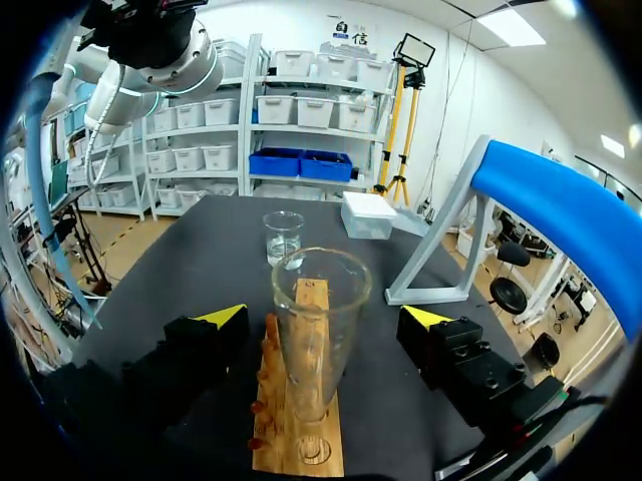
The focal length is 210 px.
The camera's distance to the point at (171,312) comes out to 23cm.
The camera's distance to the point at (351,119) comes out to 145cm.
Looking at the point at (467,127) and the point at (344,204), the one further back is the point at (467,127).
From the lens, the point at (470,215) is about 250cm away.
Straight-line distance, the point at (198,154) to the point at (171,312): 185cm.
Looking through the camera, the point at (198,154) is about 158cm away.
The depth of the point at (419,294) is 31cm.
